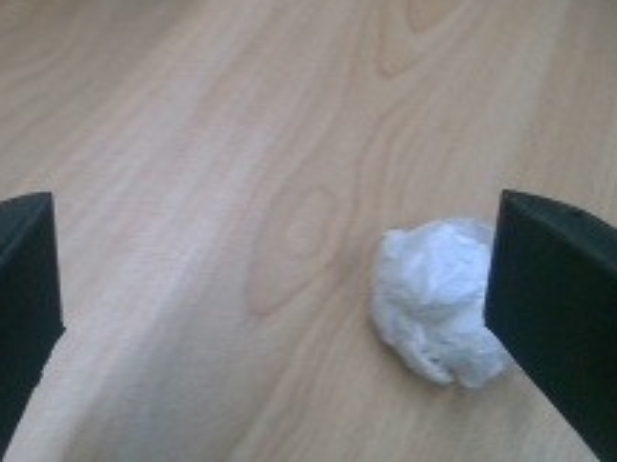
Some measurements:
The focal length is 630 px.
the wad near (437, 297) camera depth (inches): 5.6
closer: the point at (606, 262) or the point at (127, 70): point at (606, 262)
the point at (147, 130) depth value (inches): 6.8
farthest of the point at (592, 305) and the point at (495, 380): point at (495, 380)
